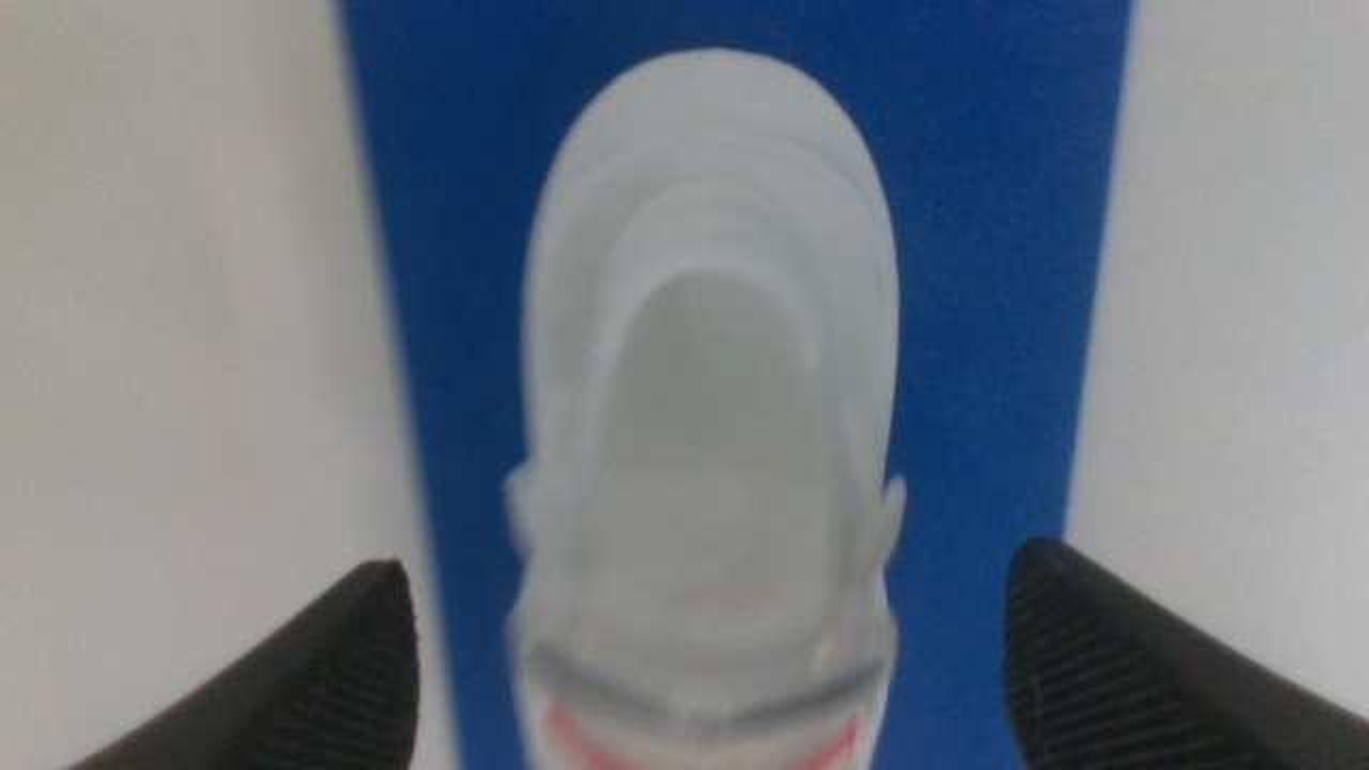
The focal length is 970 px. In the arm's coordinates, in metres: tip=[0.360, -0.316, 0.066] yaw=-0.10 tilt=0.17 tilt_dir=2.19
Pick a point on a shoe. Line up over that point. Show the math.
Shoe: at (706, 386)
Where the gripper would land: (746, 477)
Offset right in the picture ≈ -0.007 m
Offset up in the picture ≈ 0.017 m
Picture right, in the arm's axes = (cos(yaw), sin(yaw)) = (cos(-0.10), sin(-0.10)) = (0.995, -0.100)
Picture up, in the arm's axes = (-sin(yaw), cos(yaw)) = (0.100, 0.995)
Move = offset right × picture right + offset up × picture up = -0.007 × (0.995, -0.100) + 0.017 × (0.100, 0.995) = (-0.005, 0.018) m
New position = tip + move = (0.360, -0.316) + (-0.005, 0.018) = (0.355, -0.298) m
Distance to move = √((-0.005)² + 0.018²) = 0.019 m
Lined up before moving (within 0.02 m)? 0.019 < 0.02, so yes
